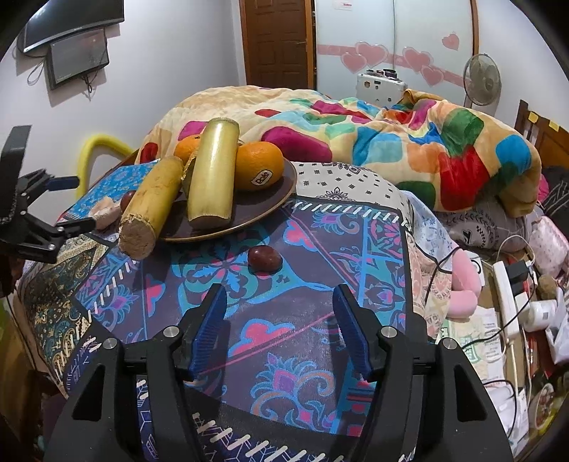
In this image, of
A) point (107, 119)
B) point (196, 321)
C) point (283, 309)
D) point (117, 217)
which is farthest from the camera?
point (107, 119)

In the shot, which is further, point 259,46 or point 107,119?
point 259,46

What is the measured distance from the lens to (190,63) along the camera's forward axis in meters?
1.40

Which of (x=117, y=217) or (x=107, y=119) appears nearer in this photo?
(x=117, y=217)

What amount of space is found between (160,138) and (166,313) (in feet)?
2.31

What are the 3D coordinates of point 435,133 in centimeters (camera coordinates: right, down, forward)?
(44.8, -29.1, 45.9)

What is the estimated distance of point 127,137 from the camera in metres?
1.11

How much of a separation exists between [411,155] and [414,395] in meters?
0.47

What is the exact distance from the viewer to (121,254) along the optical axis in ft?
0.59

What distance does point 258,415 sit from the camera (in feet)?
0.29

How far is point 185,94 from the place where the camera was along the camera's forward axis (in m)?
1.51

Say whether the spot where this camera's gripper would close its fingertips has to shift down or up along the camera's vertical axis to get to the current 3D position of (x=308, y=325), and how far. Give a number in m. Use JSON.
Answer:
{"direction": "down", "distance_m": 0.019}

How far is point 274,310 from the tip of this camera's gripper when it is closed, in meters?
0.01

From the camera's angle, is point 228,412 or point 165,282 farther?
point 165,282

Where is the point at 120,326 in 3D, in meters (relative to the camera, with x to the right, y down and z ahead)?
(-0.117, 0.067, 0.122)

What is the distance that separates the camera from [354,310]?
9.0 cm

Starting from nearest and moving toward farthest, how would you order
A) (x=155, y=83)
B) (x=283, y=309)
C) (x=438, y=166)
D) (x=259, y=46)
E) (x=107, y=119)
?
1. (x=283, y=309)
2. (x=438, y=166)
3. (x=107, y=119)
4. (x=155, y=83)
5. (x=259, y=46)

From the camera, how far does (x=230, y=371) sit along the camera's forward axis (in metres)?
0.11

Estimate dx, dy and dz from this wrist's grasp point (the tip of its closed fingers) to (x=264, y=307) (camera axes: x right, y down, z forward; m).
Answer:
(-0.010, 0.011, 0.010)

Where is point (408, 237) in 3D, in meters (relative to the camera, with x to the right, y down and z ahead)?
(0.122, 0.001, 0.179)

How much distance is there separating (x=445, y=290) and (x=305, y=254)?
0.30 m

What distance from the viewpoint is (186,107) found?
64.1cm

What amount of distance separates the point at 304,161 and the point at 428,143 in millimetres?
335

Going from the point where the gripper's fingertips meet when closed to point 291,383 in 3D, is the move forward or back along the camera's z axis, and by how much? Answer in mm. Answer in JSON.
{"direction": "back", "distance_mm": 28}

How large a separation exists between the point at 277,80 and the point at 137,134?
1770 millimetres

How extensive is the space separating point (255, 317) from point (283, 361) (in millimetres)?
35

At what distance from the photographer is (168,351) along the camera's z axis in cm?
6.3
